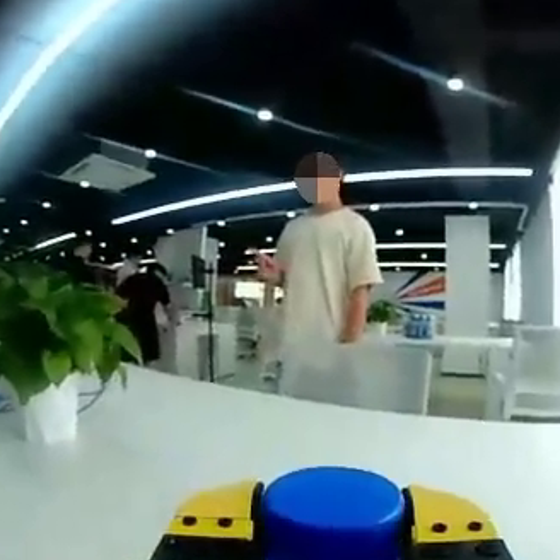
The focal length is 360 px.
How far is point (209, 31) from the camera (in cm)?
187.9
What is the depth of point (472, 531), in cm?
7.1
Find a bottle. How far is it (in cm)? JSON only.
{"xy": [332, 521], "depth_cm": 7.8}
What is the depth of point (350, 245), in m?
1.499
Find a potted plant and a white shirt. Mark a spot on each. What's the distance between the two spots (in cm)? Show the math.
Potted plant: pixel (29, 330), depth ≈ 39.6 cm
White shirt: pixel (325, 248), depth ≈ 150.0 cm
Gap in the image plane ≈ 50.7 cm
Depth gap = 150.0 - 39.6 = 110.4 cm
Straight-line distance = sqrt(gap in the image plane^2 + depth gap^2) = sqrt(50.7^2 + 110.4^2) = 121.5 cm
